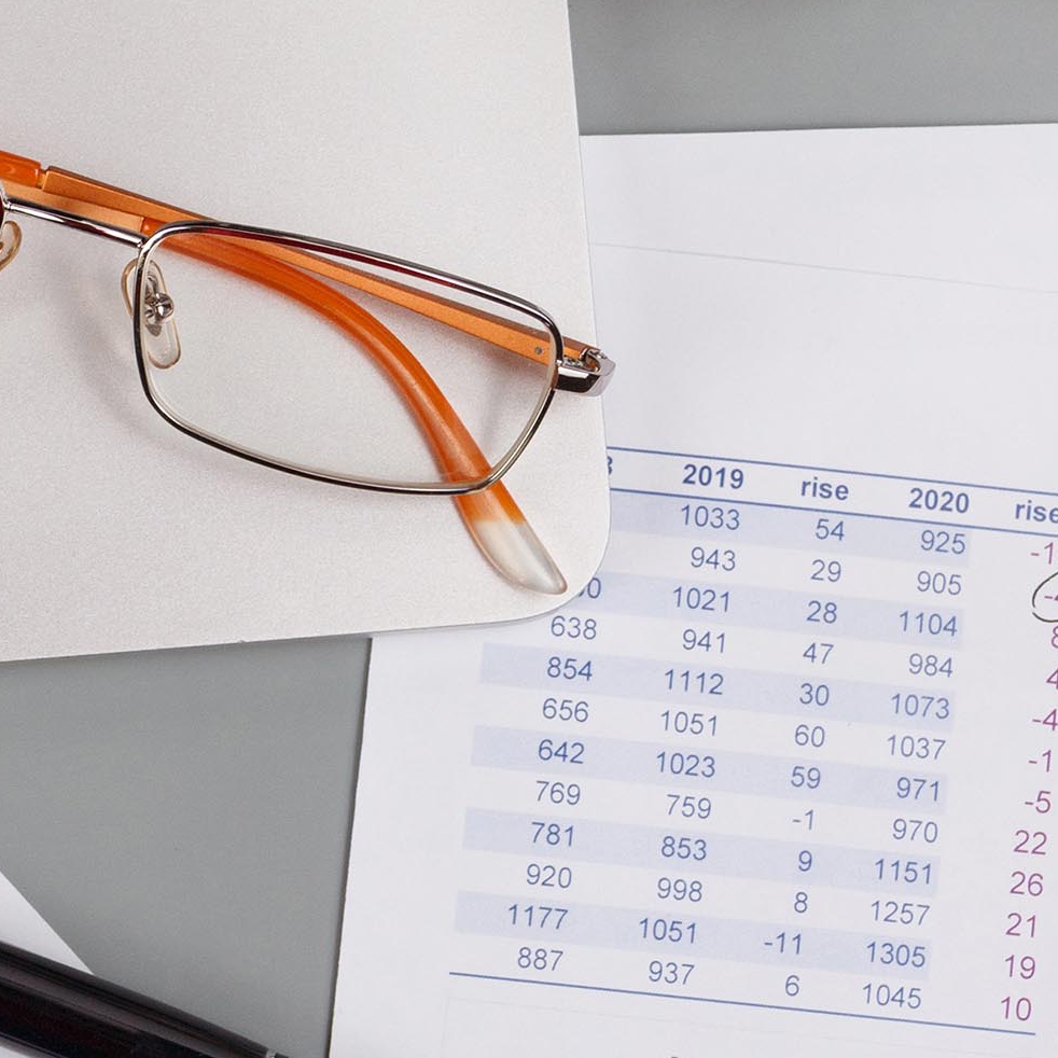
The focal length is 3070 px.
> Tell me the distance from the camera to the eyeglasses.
Approx. 15.3 in
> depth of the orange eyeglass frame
Approx. 15.1 in
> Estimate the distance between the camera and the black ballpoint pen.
Approx. 15.1 in
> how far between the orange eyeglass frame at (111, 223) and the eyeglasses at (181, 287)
Approx. 0.5 in
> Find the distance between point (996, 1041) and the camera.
Approx. 15.5 in
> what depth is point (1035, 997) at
Approx. 15.5 in
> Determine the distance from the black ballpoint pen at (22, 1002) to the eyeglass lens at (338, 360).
Approx. 3.6 in
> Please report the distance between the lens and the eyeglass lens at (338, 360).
Approx. 15.3 in
